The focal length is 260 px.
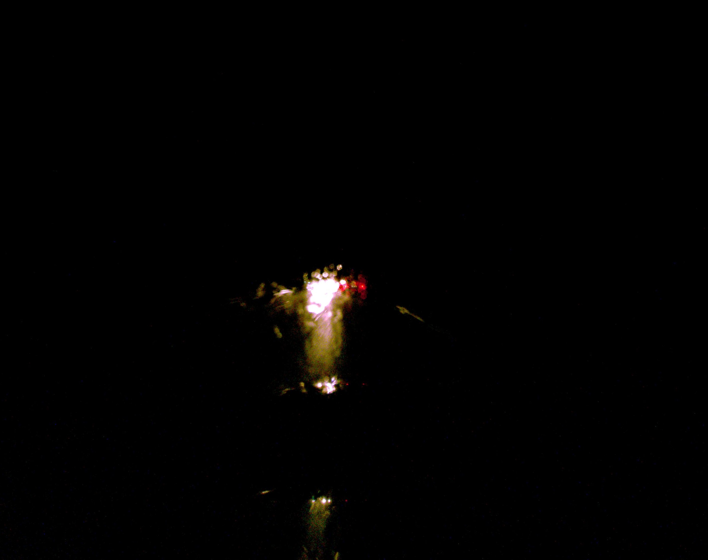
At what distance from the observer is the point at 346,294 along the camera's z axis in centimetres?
2337

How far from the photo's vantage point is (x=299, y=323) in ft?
30.7

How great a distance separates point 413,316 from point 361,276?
13.7m

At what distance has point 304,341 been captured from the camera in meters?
6.58

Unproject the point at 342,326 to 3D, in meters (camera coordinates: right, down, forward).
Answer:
(-0.52, 1.52, 8.46)

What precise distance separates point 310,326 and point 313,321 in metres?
1.19

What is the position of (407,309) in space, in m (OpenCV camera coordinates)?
(2.25, 1.40, 12.16)

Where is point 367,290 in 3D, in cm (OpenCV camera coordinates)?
(76, 108, 2351)

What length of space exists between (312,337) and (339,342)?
0.80m

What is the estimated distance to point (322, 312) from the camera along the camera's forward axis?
40.8ft

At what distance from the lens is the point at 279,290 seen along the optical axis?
4027 centimetres

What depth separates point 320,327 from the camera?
27.3ft

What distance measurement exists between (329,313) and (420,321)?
15.1ft

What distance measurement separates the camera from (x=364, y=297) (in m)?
23.2

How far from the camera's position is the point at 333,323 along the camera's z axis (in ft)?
30.1

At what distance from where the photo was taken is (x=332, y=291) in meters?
32.6
